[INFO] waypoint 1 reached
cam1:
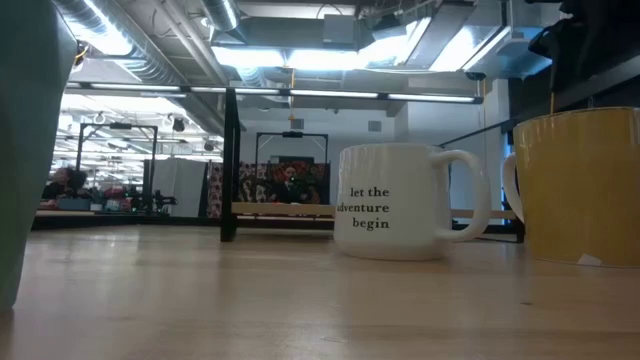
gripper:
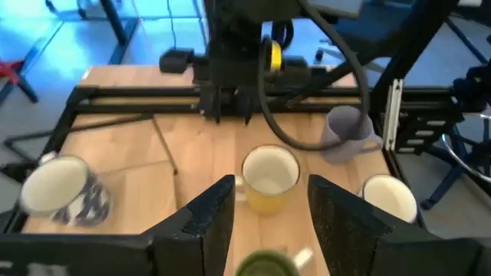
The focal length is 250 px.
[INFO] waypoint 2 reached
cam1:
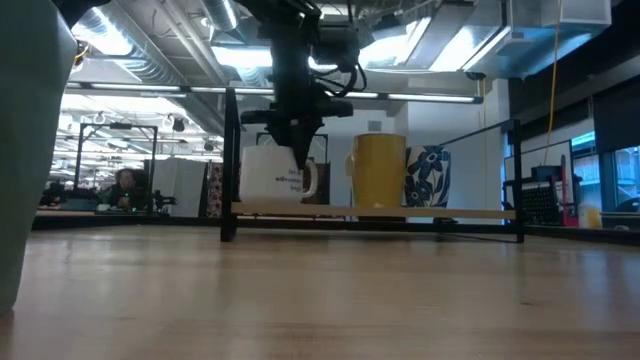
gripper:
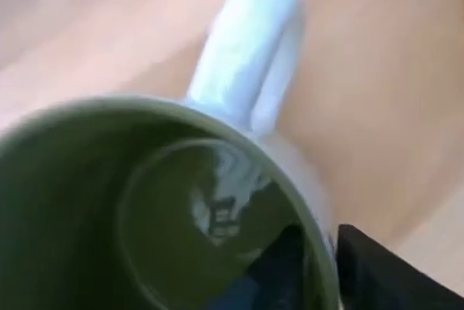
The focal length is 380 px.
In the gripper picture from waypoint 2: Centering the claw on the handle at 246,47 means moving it 1.8cm left and 5.3cm up.
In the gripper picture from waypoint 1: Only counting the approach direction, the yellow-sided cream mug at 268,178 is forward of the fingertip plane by 30.8cm.
